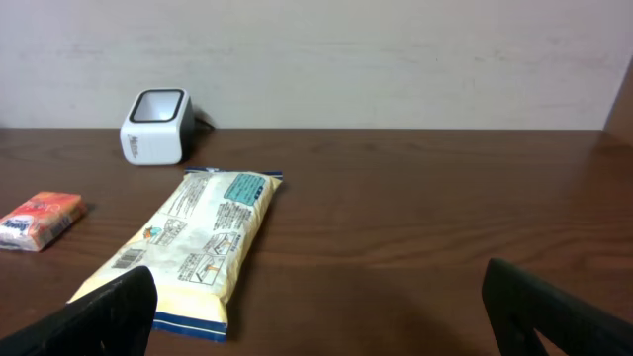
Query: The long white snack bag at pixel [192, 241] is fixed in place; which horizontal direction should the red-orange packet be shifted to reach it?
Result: right
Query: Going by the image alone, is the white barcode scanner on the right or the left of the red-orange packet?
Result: right
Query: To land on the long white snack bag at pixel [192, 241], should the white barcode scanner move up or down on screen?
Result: down
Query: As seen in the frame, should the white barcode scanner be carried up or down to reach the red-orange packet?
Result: down
